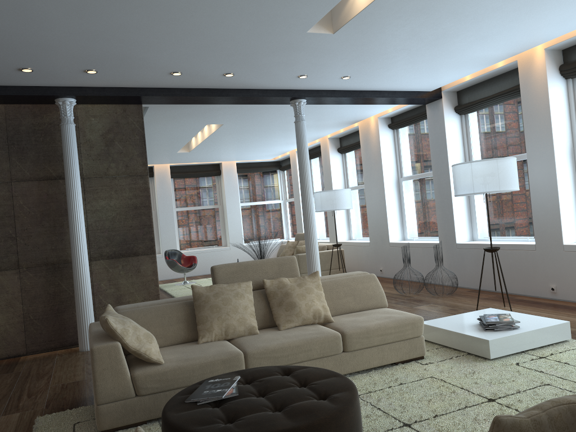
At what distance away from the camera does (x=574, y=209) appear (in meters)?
5.98

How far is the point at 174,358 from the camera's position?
137 inches

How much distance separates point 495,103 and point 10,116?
20.6ft

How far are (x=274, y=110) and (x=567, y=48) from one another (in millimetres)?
4024

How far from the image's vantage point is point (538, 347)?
416 cm

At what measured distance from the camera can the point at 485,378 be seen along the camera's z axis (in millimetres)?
3542

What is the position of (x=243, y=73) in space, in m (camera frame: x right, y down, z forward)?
(-0.51, -1.64, 5.74)

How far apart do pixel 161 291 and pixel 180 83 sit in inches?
230

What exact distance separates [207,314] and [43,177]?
3.23m

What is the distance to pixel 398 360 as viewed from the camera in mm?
4025

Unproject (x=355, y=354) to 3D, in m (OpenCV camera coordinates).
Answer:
(0.53, 1.07, 3.87)

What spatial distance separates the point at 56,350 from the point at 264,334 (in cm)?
324

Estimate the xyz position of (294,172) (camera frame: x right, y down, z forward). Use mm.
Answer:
(169, -1138, 13027)

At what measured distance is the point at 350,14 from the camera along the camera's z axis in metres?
4.45

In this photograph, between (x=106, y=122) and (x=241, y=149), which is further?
(x=241, y=149)

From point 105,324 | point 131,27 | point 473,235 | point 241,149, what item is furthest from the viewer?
point 241,149

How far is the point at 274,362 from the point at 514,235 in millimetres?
4740

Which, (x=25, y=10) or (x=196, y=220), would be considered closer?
(x=25, y=10)

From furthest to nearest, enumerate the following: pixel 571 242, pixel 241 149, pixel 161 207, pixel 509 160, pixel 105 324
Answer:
pixel 161 207
pixel 241 149
pixel 571 242
pixel 509 160
pixel 105 324

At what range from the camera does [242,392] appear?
2.72m

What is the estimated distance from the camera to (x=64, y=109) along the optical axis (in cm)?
572

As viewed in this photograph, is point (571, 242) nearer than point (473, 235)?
Yes

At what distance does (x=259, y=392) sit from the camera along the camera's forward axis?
274 centimetres
